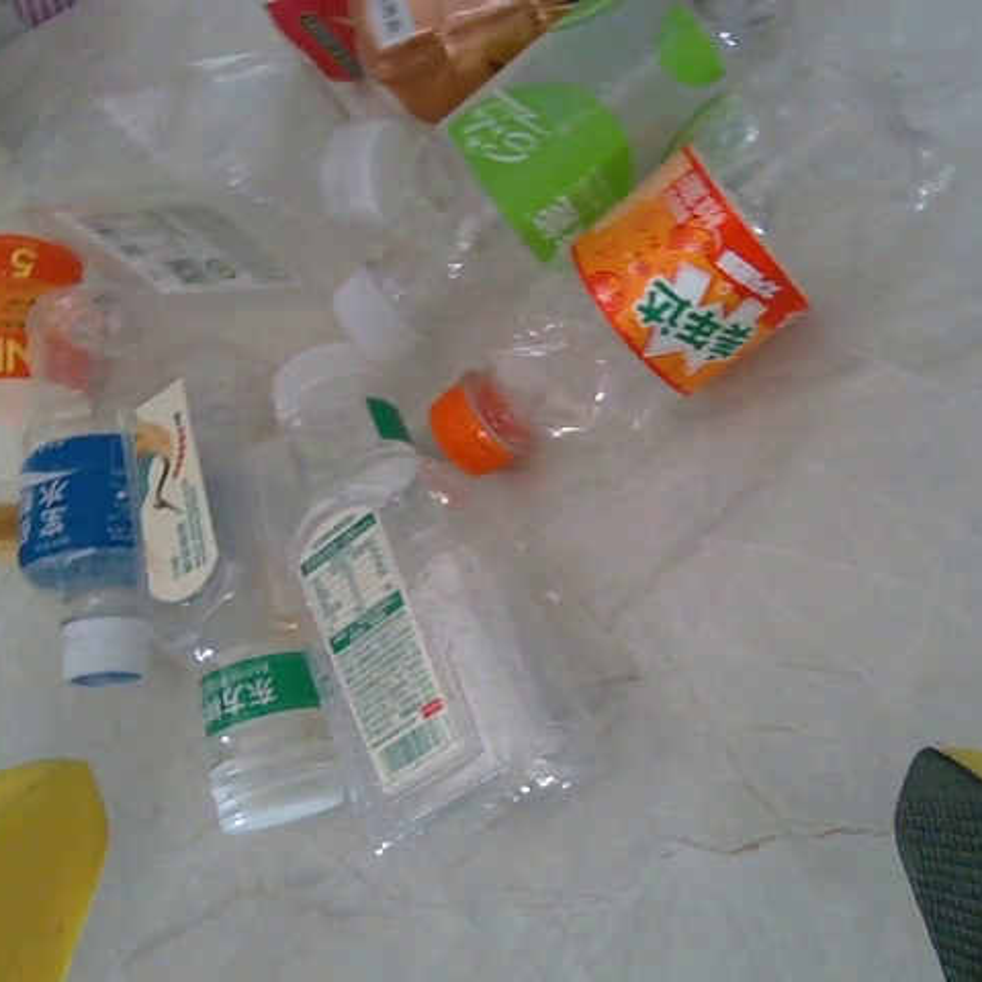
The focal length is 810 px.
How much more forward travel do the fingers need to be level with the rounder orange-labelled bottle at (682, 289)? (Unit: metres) 0.138 m
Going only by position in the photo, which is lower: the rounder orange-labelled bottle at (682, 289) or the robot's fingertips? the robot's fingertips
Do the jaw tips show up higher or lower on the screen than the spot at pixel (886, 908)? higher
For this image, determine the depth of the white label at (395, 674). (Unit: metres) 0.208 m
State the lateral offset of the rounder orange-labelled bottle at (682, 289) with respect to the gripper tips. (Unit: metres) 0.047 m right
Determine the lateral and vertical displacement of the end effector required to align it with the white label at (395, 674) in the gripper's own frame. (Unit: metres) 0.026 m left, 0.061 m down
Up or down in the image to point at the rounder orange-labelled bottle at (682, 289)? up
